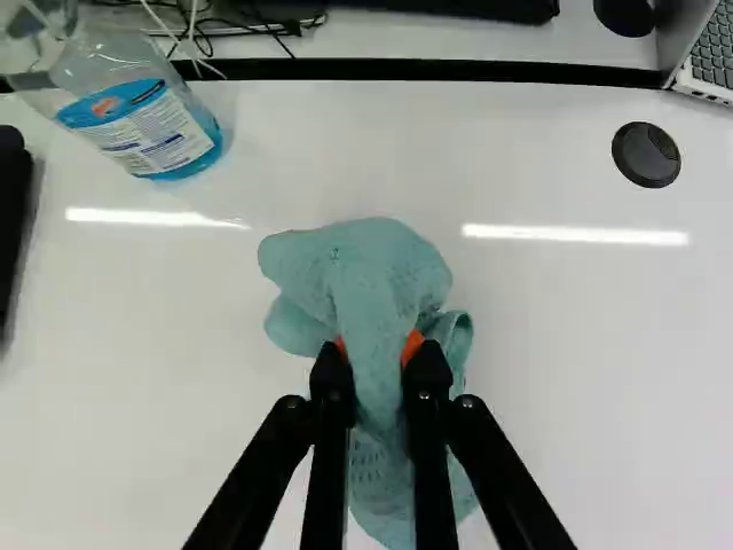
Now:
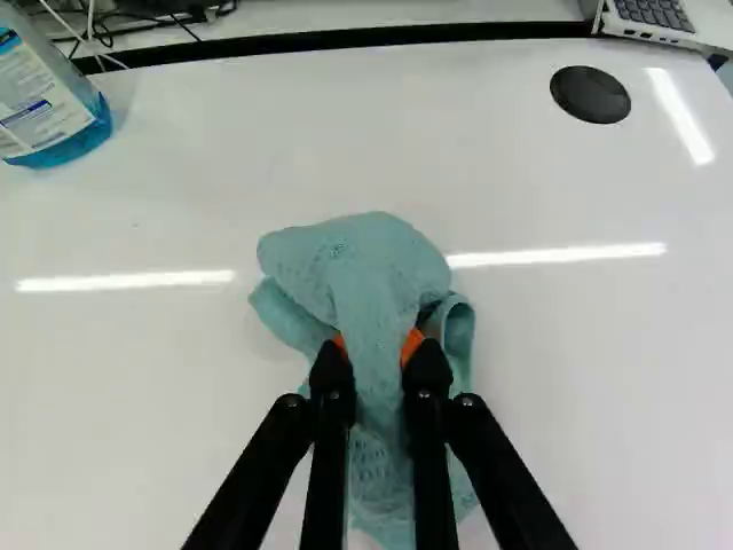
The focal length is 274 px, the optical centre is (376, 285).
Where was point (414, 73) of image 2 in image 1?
[489, 117]
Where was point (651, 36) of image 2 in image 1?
[715, 98]
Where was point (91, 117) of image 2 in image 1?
[211, 144]
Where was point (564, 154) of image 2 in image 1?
[608, 215]
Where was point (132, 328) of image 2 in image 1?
[259, 329]
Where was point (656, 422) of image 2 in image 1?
[627, 438]
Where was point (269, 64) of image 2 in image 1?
[358, 93]
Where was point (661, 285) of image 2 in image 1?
[658, 340]
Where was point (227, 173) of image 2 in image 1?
[324, 205]
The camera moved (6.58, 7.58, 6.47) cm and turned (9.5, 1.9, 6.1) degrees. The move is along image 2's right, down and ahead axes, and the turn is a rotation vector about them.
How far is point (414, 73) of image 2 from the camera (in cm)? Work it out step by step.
Same point in image 1: (489, 117)
Lens distortion: small
Corrected for the turn = (489, 117) rotated by (-9.5, -1.9, -6.1) degrees = (455, 166)
Shift in y = 166 - 73 = 93 px
Pixels from centre = 166 - 285 = -119 px
Depth = (focal length * move down - pixels from centre * move ahead) / shift = (274 * 7.58 - (-119) * 6.47) / 93 = (2076.92 - (-769.93)) / 93 = 2846.85 / 93 = 30.6 cm
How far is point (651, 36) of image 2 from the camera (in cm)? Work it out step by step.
Same point in image 1: (715, 98)
Lens distortion: too large to triangulate
Depth by eye ~ 30.6 cm
